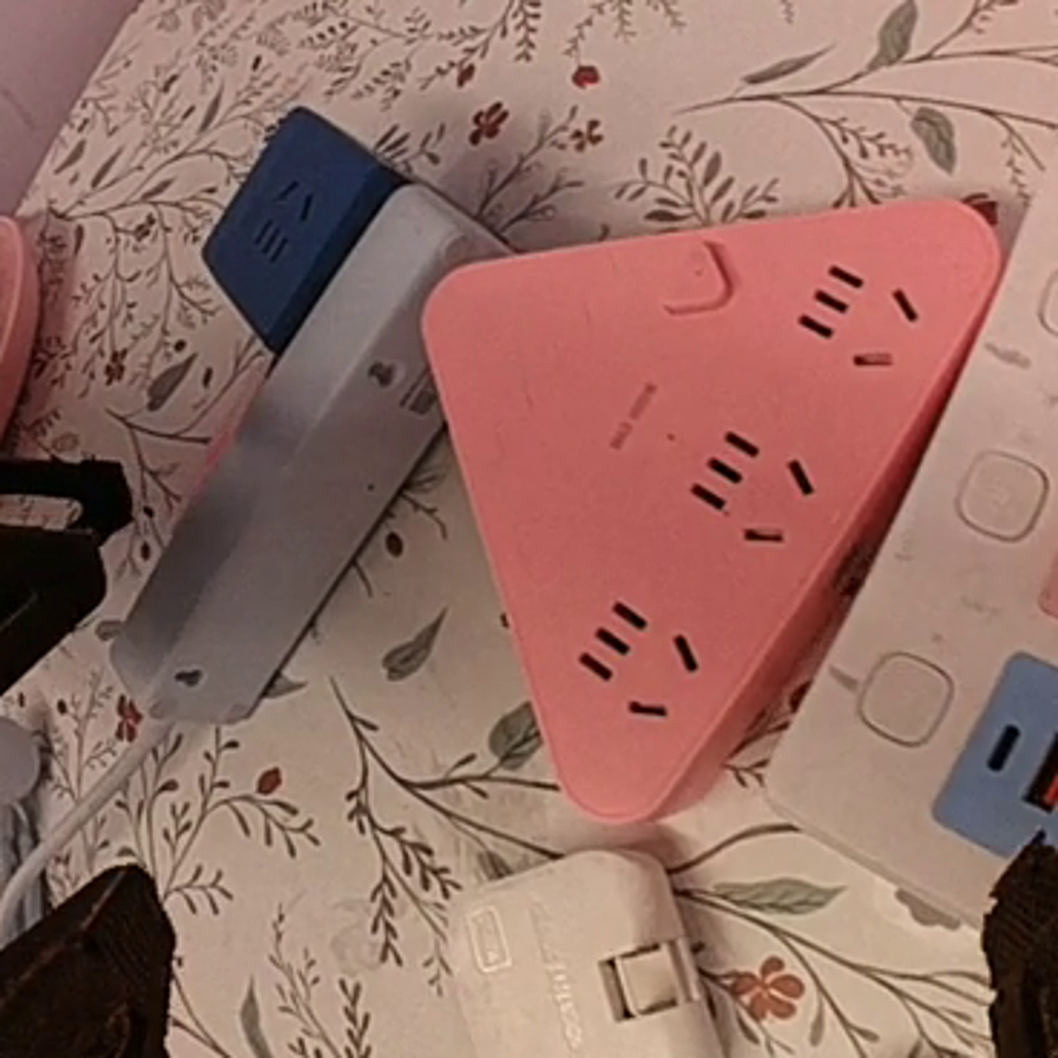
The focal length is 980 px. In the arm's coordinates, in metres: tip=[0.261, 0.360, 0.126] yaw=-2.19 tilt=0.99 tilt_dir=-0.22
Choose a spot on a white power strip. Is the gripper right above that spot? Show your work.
White power strip: at (1053, 659)
Spot straight below the gripper: (866, 876)
Error right in the picture ≈ 0.045 m
Error up in the picture ≈ 0.035 m
Picture right, in the arm's axes = (cos(yaw), sin(yaw)) = (cos(-2.19), sin(-2.19)) = (-0.580, -0.814)
Picture up, in the arm's axes = (-sin(yaw), cos(yaw)) = (0.814, -0.580)
Move = error right × picture right + error up × picture up = 0.045 × (-0.580, -0.814) + 0.035 × (0.814, -0.580) = (0.002, -0.057) m
New position = tip + move = (0.261, 0.360) + (0.002, -0.057) = (0.263, 0.303) m
Distance to move = √(0.002² + (-0.057)²) = 0.057 m
Lined up (within 0.02 m)? 0.057 ≥ 0.02, so no
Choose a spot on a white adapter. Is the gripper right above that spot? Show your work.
White adapter: at (579, 990)
Spot straight below the gripper: (866, 876)
Error right in the picture ≈ -0.061 m
Error up in the picture ≈ -0.023 m
Picture right, in the arm's axes = (cos(yaw), sin(yaw)) = (cos(-2.19), sin(-2.19)) = (-0.580, -0.814)
Picture up, in the arm's axes = (-sin(yaw), cos(yaw)) = (0.814, -0.580)
Move = error right × picture right + error up × picture up = -0.061 × (-0.580, -0.814) + (-0.023) × (0.814, -0.580) = (0.017, 0.063) m
New position = tip + move = (0.261, 0.360) + (0.017, 0.063) = (0.278, 0.423) m
Distance to move = √(0.017² + 0.063²) = 0.065 m
Lined up (within 0.02 m)? 0.065 ≥ 0.02, so no
